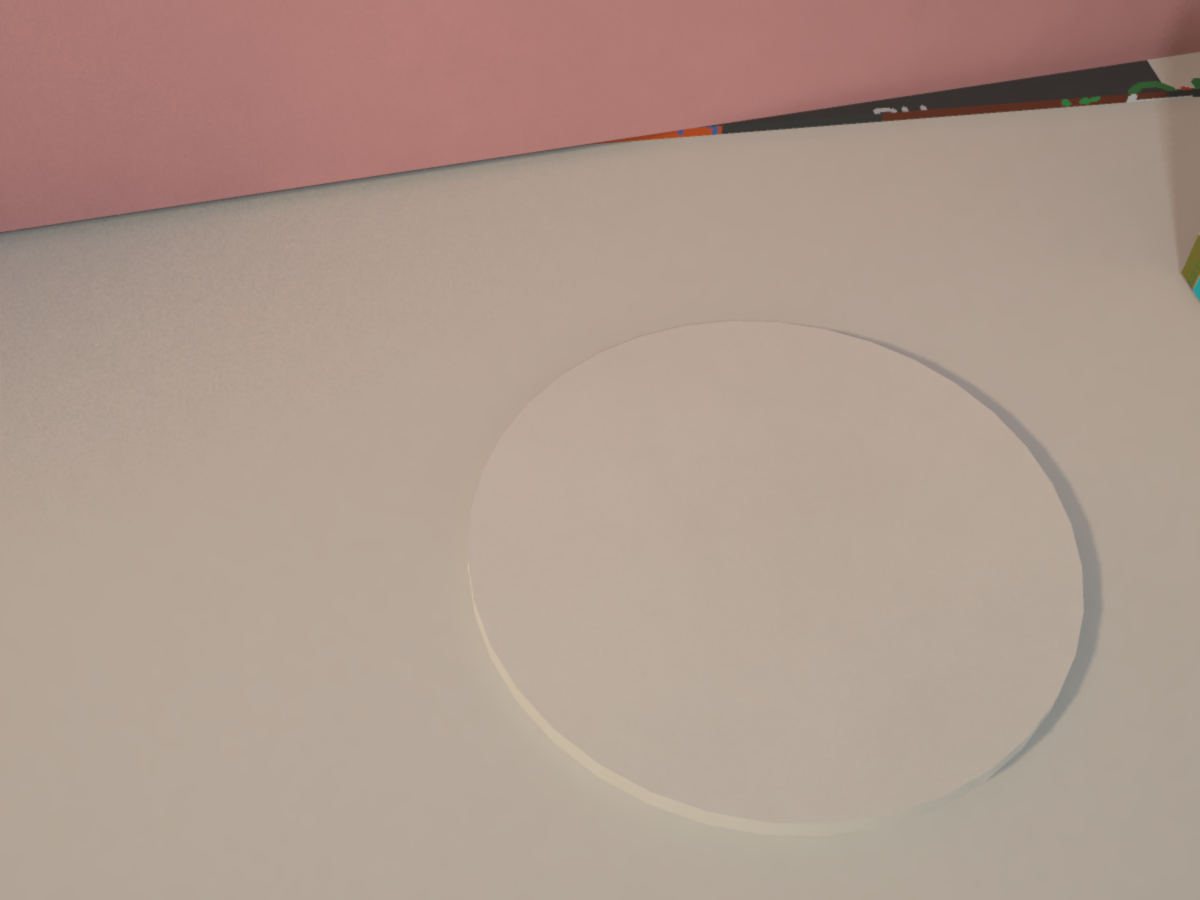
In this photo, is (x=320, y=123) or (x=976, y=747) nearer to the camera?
(x=976, y=747)

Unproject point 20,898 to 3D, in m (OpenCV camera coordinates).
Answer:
(-0.080, 0.062, 0.205)

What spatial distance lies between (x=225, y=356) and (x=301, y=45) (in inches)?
2.33

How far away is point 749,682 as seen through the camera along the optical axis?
226 mm

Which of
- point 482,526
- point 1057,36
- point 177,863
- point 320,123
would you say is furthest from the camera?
point 1057,36

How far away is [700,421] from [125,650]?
0.336ft

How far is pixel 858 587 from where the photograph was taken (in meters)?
0.237

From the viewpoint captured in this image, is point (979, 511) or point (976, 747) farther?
point (979, 511)

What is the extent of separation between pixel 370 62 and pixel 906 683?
151 mm

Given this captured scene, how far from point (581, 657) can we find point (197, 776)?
59 mm

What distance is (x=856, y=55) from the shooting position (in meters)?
0.310

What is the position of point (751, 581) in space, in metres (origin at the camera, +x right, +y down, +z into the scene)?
(0.024, 0.021, 0.237)

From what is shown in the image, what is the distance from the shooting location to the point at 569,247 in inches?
11.50

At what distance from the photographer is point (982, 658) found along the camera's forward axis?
0.753 feet

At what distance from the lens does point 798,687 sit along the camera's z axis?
22.5 cm

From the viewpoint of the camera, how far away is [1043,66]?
0.327 m

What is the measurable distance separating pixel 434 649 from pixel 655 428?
0.056 m

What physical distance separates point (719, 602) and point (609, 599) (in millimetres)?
17

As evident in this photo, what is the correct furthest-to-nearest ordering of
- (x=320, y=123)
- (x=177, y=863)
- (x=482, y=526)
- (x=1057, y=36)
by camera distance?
1. (x=1057, y=36)
2. (x=320, y=123)
3. (x=482, y=526)
4. (x=177, y=863)

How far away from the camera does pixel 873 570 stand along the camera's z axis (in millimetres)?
240

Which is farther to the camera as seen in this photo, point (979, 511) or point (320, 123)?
point (320, 123)

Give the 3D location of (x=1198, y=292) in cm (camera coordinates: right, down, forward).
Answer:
(11.6, -3.1, 28.7)

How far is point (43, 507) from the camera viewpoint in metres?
0.247
